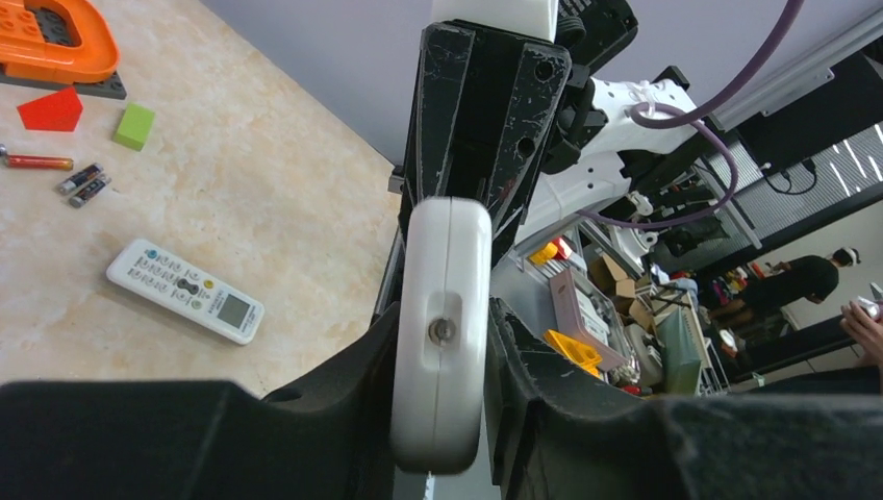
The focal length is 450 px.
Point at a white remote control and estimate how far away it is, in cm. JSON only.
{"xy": [148, 271], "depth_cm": 38.6}
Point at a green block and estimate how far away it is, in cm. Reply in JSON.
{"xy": [133, 130], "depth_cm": 45.6}
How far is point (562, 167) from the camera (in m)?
0.352
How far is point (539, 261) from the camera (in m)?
1.007
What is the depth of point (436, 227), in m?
0.094
